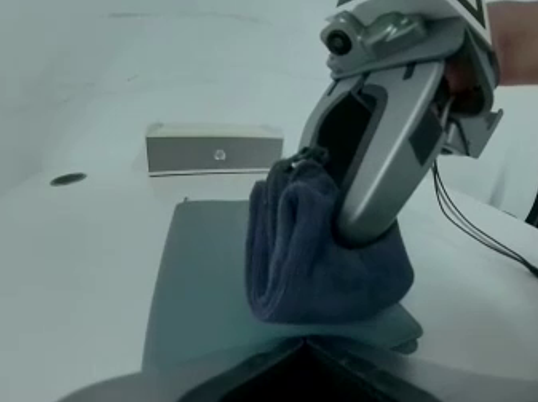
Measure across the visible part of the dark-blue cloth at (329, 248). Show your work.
Actual size ~ 7.4 cm
Edge pixels: (329, 176), (329, 323)
Size in pixels = 323 - 176 = 147 px
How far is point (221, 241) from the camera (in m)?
0.188
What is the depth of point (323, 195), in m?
0.111
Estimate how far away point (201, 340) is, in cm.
11.9
